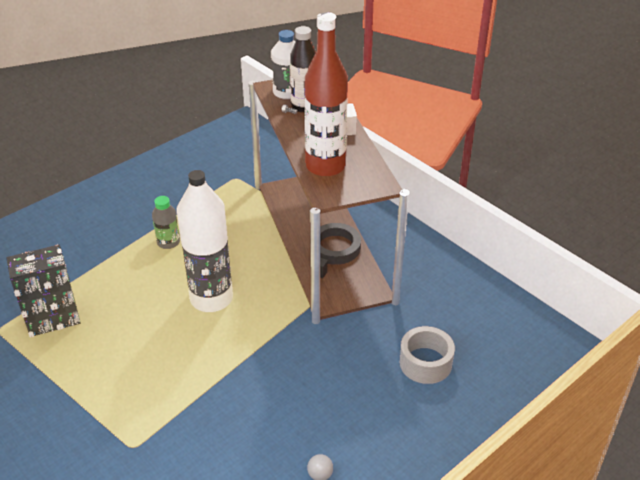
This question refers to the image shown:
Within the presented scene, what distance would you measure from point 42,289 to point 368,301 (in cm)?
63.0

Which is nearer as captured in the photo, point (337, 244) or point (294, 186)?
point (337, 244)

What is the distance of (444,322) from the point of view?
66.48 inches

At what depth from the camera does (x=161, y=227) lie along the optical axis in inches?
71.09

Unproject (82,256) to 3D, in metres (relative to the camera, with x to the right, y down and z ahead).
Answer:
(-0.511, 0.036, 1.834)

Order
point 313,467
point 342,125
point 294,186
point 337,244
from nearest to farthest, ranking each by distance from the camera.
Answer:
1. point 313,467
2. point 342,125
3. point 337,244
4. point 294,186

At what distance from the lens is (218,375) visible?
1585 millimetres

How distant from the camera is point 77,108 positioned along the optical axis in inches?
139.32

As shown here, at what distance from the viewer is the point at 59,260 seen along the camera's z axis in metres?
1.58

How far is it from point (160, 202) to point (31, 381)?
1.462ft

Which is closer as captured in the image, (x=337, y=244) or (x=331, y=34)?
(x=331, y=34)

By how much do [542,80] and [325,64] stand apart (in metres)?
2.48

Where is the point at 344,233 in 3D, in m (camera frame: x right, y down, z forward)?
(0.053, -0.014, 1.857)

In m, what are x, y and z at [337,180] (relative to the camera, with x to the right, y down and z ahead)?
(0.032, -0.110, 1.568)

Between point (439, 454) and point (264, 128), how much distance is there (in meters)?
1.05

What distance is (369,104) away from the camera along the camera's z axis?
2.71 meters

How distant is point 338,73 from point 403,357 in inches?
20.84

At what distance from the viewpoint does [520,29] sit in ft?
13.27

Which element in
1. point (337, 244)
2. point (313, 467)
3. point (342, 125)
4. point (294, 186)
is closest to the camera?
point (313, 467)

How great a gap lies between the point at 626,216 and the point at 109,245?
6.331 feet

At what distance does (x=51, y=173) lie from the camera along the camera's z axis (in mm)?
3206

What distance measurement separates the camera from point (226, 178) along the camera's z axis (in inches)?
80.28
